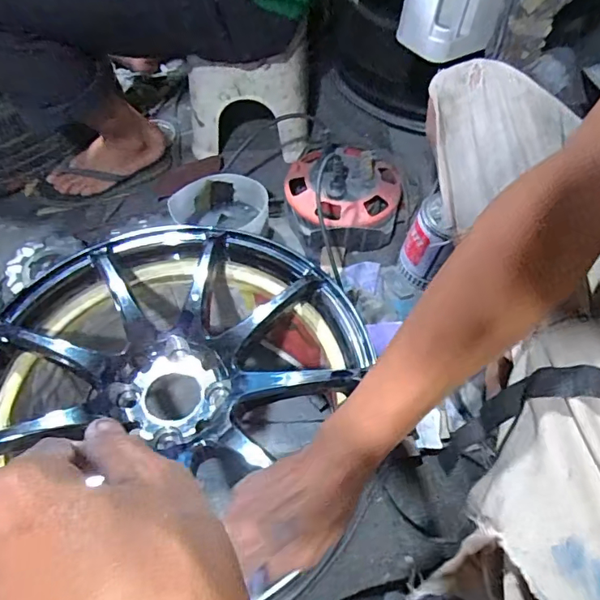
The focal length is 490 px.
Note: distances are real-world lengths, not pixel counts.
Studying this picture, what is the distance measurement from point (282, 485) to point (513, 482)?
0.167m

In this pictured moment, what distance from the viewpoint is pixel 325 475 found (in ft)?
1.177

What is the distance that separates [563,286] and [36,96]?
77.1 cm

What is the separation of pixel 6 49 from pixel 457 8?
1.967 feet

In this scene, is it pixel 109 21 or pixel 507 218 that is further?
pixel 109 21

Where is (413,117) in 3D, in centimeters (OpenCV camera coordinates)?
(24.1, -38.7, 104.9)

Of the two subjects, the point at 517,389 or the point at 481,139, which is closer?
the point at 517,389

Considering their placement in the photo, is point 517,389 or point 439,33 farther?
point 439,33

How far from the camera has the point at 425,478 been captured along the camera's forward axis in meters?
0.652

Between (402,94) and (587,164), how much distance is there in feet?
2.740

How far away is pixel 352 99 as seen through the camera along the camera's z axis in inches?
44.37

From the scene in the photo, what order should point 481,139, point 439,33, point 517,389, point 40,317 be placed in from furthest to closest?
point 439,33, point 40,317, point 481,139, point 517,389

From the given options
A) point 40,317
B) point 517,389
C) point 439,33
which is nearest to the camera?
point 517,389

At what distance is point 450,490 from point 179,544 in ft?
1.931

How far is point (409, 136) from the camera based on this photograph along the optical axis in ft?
3.454

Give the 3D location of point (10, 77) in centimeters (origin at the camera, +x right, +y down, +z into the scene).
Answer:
(-41.2, -31.7, 70.3)

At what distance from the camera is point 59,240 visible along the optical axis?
85.8 centimetres

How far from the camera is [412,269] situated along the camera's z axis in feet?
2.697

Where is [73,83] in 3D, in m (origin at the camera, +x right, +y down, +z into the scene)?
(-0.349, -0.333, 0.760)

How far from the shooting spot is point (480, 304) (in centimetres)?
33.0

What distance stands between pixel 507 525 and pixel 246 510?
0.184 m

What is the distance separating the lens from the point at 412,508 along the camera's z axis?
62.6 cm

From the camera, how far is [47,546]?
0.129 meters
